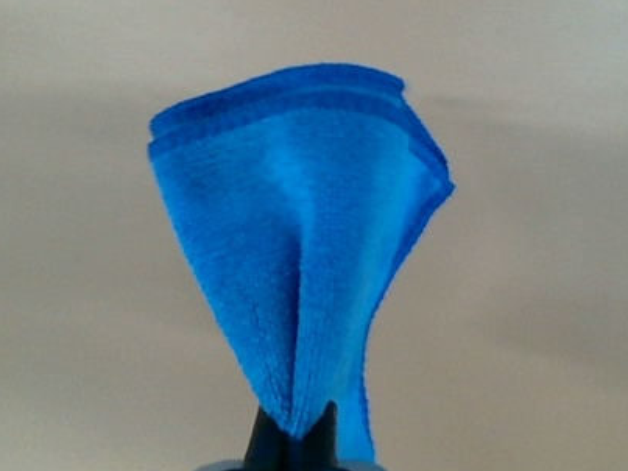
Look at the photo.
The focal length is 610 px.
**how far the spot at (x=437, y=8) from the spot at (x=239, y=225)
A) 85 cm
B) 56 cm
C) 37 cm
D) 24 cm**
D

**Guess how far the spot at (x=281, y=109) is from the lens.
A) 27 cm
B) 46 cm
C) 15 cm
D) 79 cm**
C

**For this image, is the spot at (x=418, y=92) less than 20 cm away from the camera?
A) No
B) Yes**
A

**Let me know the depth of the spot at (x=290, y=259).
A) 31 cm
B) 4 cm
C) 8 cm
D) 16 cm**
D

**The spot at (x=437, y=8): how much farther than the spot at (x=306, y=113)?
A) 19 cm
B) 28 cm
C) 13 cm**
A

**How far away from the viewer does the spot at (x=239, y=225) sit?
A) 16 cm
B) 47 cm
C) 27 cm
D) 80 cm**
A

